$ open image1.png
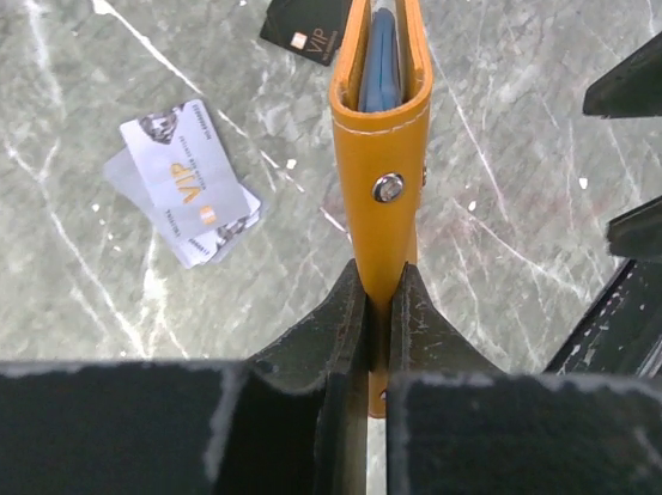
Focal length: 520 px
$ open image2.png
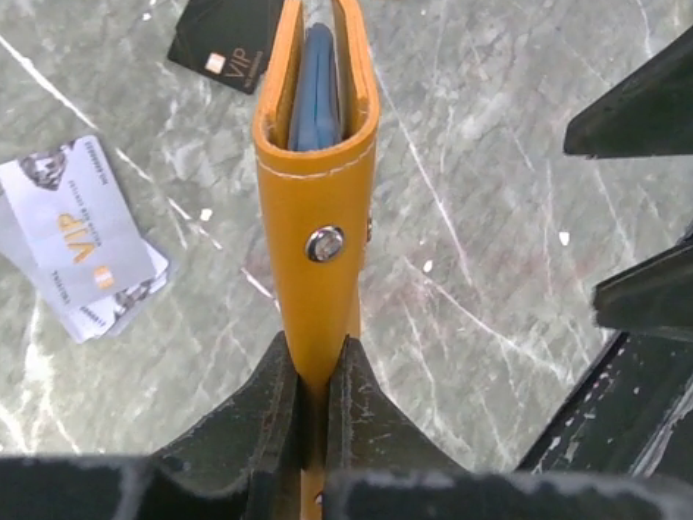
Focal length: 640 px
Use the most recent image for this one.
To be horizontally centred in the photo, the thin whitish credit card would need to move right.
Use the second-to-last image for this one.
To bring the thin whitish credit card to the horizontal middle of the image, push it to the right.
